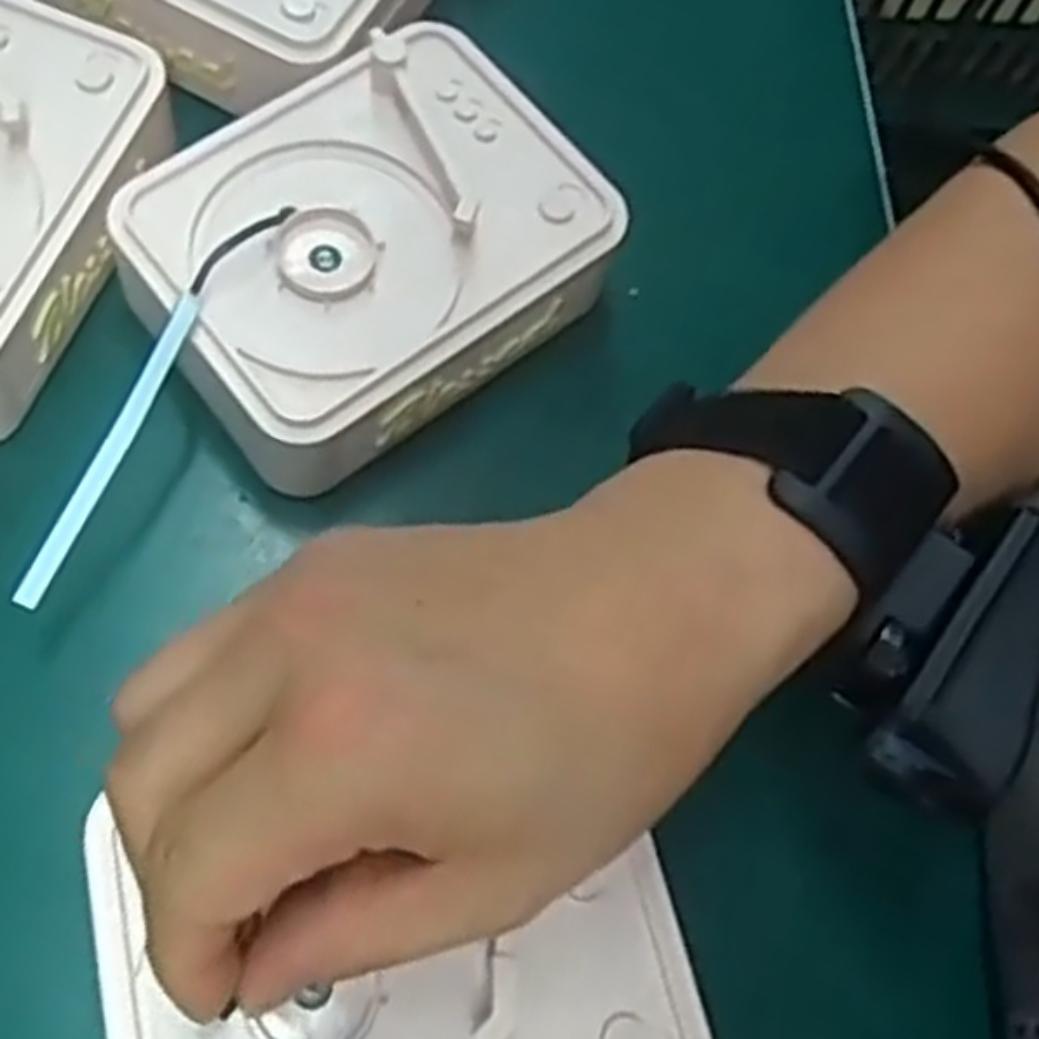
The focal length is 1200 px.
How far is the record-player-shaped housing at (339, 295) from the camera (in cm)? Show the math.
Endpoints: (186, 377), (551, 119)
True size ≈ 13.3 cm
Size in the image = √((551 - 186)² + (377 - 119)²) = 447 px
Distance = focal length × true size / size in the image = 1200 × 13.3 / 447 = 35.7 cm
